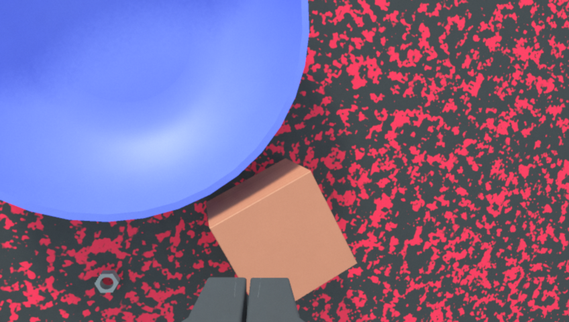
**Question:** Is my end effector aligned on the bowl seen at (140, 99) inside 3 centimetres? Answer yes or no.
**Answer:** no

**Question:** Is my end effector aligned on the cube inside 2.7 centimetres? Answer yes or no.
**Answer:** yes

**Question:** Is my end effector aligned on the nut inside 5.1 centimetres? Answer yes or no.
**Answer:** no

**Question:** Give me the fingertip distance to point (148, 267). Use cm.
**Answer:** 11.9

